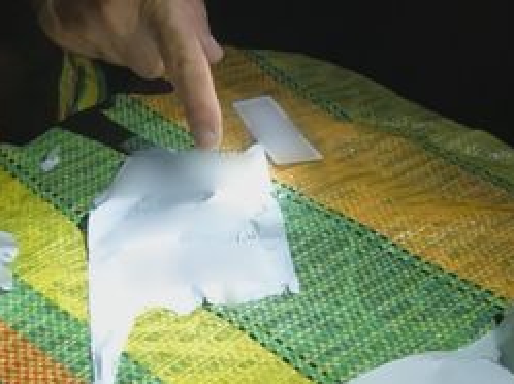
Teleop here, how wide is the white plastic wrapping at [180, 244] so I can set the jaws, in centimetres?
~14.3 cm
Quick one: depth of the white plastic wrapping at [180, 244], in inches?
~35.8 in
